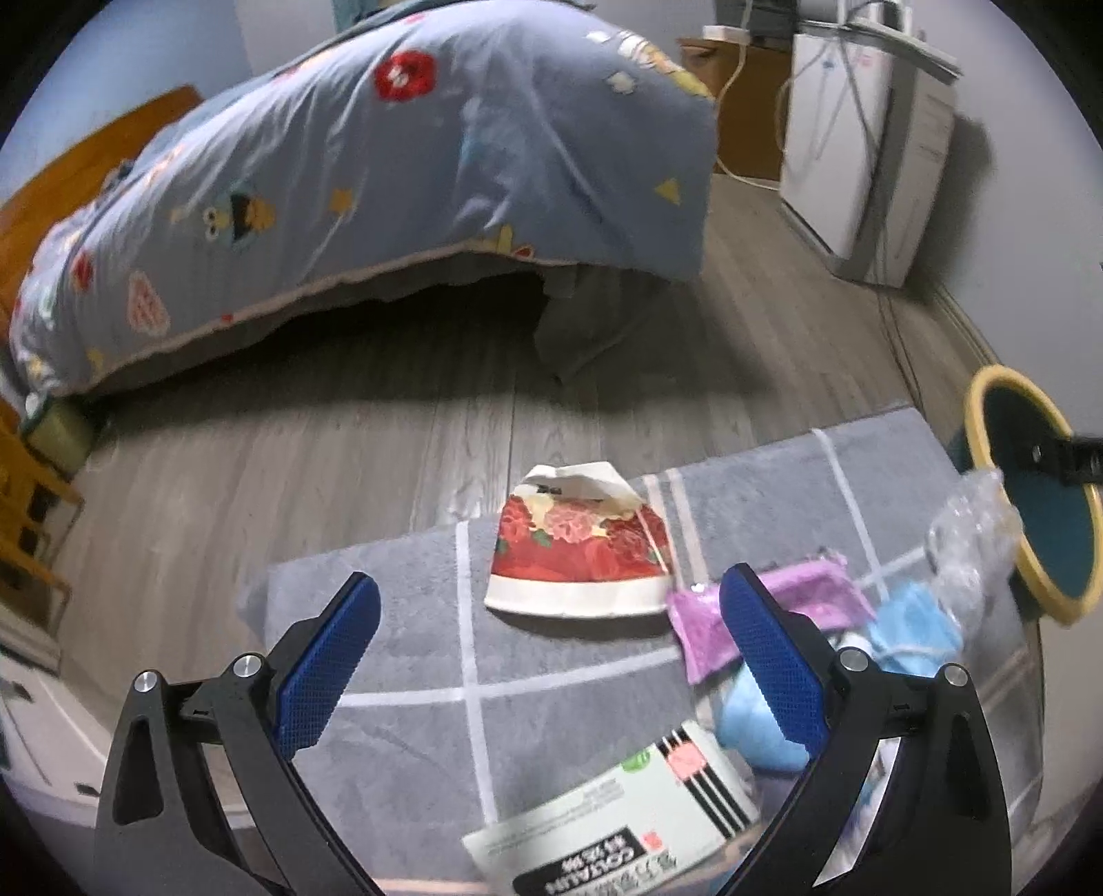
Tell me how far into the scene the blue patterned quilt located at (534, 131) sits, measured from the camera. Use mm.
358 mm
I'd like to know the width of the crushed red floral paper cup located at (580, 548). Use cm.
9.0 cm
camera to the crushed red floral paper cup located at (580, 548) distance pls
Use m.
0.213 m
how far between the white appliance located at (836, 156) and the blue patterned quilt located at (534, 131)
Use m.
0.754 m
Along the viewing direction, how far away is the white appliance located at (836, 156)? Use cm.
59.7 cm
